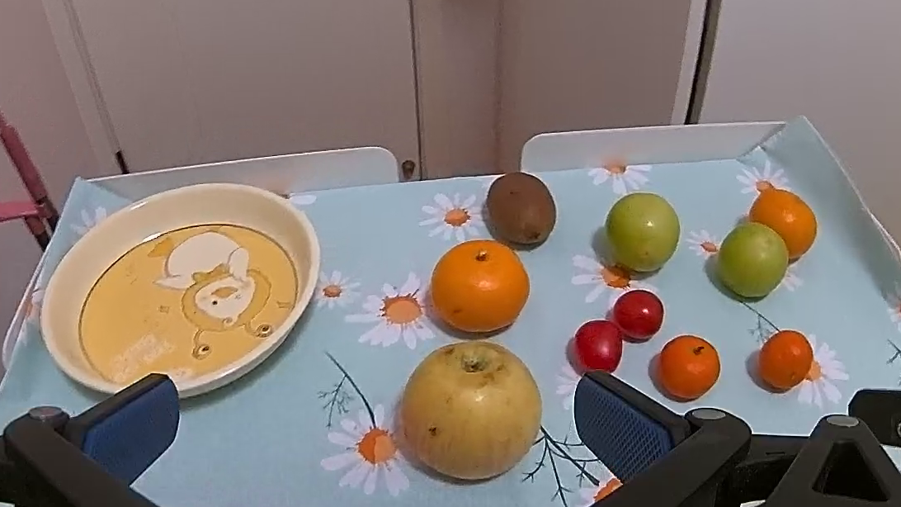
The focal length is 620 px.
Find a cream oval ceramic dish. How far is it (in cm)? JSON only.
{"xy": [189, 283], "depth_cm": 43.7}
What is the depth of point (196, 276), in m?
0.442
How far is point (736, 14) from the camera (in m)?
0.494
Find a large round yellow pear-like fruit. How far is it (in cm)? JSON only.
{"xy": [469, 409], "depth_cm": 28.5}
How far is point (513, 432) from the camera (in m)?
0.288
